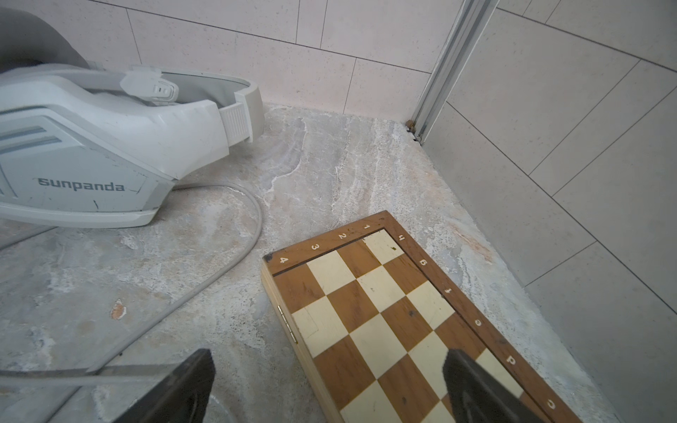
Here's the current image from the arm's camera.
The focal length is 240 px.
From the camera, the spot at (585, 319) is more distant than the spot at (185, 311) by 4 inches.
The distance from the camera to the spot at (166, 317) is 6 inches.
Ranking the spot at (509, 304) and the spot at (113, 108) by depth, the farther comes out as the spot at (509, 304).
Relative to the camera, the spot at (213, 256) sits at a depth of 7 inches.
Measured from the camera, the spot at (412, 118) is 19 inches away.
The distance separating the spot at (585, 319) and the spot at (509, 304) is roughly 4 inches.
